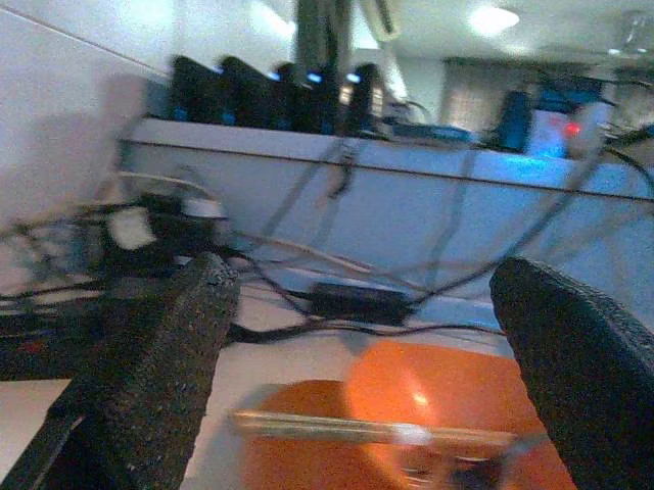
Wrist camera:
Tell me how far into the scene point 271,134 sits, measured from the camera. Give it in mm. 569 millimetres from the camera.
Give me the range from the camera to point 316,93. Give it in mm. About 610 millimetres.
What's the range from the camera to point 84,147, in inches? 23.0 inches, roughly.
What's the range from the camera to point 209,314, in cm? 8.7 centimetres, roughly.
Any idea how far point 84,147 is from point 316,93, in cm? It comes to 34.3 centimetres.
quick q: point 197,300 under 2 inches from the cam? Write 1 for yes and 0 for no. 0
